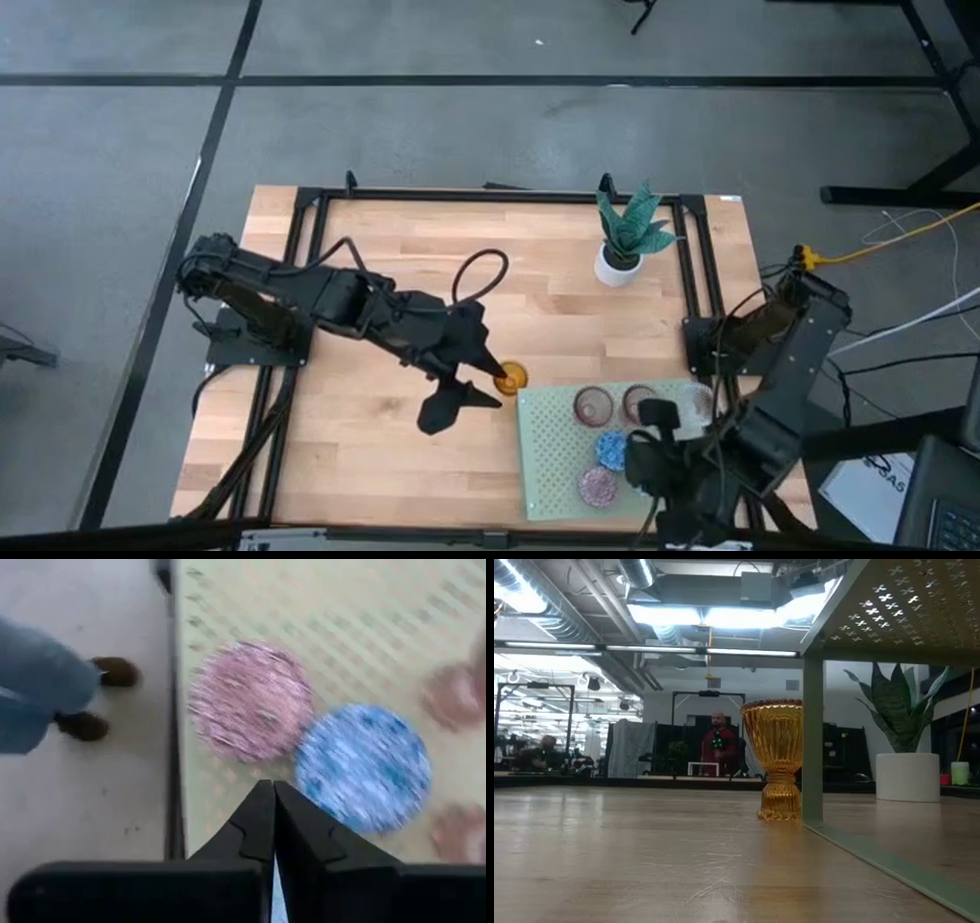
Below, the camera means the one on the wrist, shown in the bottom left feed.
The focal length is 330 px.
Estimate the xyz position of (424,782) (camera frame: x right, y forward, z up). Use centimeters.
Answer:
(8.0, 14.4, -1.8)

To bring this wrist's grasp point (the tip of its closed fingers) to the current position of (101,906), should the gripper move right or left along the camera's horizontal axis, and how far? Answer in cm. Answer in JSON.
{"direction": "left", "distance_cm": 2.6}

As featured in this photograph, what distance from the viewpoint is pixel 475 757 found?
7.28 inches

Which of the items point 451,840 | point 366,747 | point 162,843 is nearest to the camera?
point 366,747

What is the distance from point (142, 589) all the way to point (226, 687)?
126.8 centimetres

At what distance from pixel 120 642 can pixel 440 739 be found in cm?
125.1

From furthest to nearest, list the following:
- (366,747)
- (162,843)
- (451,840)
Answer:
(162,843) → (451,840) → (366,747)

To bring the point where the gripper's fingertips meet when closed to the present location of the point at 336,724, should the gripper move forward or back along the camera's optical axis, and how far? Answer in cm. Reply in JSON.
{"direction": "forward", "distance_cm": 4.6}

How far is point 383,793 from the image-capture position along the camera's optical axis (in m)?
0.148

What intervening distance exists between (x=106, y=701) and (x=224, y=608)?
1133 millimetres

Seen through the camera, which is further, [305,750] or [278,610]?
[278,610]

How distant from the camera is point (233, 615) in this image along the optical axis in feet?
0.668

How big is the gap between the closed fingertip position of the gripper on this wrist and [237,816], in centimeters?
3.4

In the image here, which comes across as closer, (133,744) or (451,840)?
(451,840)

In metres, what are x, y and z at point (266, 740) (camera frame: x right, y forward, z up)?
(0.011, 0.158, 0.000)

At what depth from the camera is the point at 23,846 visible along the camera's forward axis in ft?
4.001

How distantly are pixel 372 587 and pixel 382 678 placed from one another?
2.18 inches

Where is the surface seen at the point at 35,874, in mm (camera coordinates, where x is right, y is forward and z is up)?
(-21, 34, -14)

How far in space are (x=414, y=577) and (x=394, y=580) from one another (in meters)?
0.012

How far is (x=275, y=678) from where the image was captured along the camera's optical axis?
160mm

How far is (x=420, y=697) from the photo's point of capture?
0.190m

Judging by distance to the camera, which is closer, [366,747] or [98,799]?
[366,747]

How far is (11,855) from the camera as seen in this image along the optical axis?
1.222m

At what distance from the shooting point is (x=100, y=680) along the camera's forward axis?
118.0 centimetres

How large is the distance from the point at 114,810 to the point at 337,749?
1182mm

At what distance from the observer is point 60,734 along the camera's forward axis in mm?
1231

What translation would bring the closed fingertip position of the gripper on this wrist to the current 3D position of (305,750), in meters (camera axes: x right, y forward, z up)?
(0.019, 0.048, 0.013)
